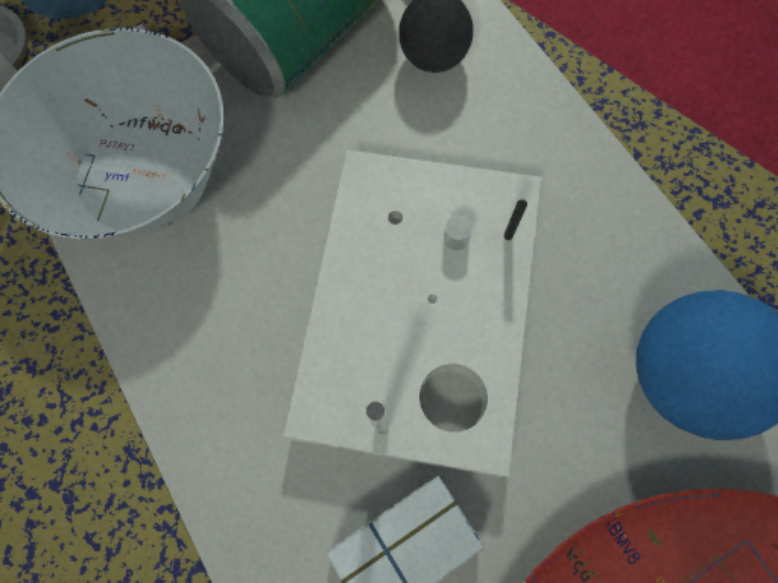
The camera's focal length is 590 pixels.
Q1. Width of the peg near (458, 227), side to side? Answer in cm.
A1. 1.3 centimeters.

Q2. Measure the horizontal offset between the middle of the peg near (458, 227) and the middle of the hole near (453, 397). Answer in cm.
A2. 8.0 centimeters.

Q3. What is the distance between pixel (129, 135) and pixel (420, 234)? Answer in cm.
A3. 18.0 centimeters.

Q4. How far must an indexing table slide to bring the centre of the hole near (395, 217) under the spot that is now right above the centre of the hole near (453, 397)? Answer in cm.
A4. 9.6 centimeters.

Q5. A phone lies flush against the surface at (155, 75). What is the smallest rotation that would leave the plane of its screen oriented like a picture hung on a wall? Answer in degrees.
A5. 26 degrees.

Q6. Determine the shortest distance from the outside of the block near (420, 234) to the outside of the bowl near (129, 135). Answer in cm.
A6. 6.2 centimeters.

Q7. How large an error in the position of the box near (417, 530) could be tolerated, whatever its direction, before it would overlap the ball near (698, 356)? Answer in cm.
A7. 9.8 centimeters.

